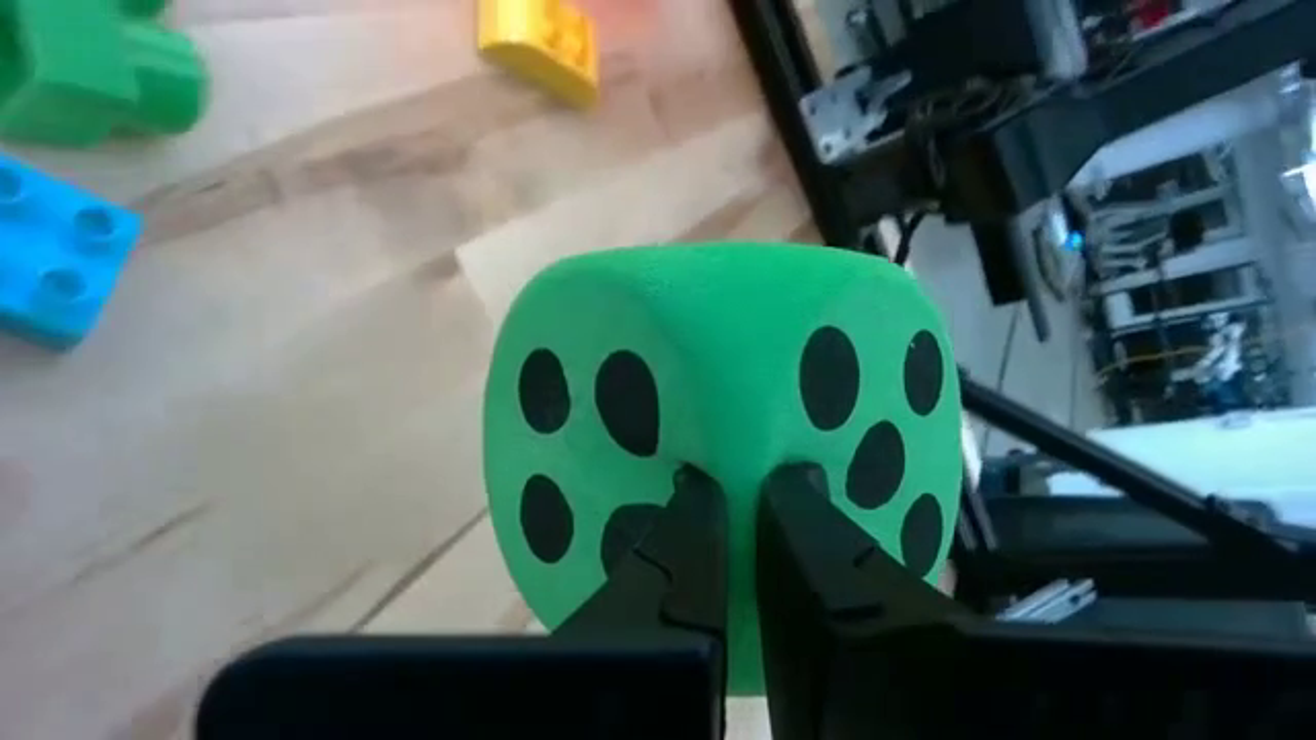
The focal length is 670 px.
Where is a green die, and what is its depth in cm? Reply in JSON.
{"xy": [733, 358], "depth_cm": 10.3}
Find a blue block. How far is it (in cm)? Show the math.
Pixel: (70, 235)
Endpoints: (10, 329), (74, 187)
Size in the image = sqrt((74 - 10)^2 + (329 - 187)^2) = 156 px
True size ≈ 3.4 cm
Distance from the camera = focal length * true size / size in the image = 670 * 3.4 / 156 = 14.6 cm
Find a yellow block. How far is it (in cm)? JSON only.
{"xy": [537, 33], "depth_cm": 27.8}
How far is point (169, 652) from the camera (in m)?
0.162
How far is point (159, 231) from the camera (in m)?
0.176
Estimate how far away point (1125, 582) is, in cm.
53.2
